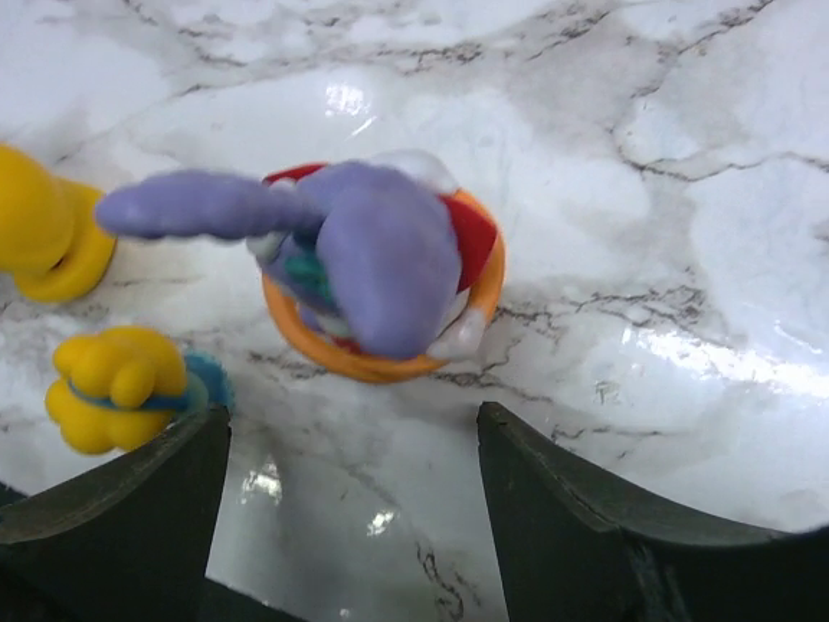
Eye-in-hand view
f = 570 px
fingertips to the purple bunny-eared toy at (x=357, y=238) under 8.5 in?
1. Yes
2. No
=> 1
